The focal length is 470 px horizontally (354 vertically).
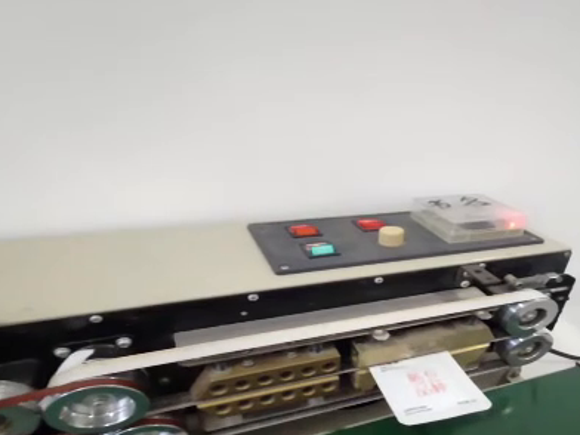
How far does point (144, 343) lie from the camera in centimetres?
30.2

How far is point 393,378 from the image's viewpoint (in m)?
0.292

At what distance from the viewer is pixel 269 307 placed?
31.8cm

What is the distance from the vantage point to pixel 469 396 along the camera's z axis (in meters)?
0.268

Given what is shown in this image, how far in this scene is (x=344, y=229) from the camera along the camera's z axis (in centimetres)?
40.4

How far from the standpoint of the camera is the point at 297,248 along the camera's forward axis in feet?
1.186

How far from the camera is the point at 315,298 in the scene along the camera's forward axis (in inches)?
12.77

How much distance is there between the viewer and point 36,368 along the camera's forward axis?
0.288 meters

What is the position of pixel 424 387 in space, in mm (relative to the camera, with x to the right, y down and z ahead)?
(86, 146, 280)

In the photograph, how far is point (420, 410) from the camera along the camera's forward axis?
262 millimetres

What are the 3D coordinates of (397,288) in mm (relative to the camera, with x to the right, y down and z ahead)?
(78, 68, 336)
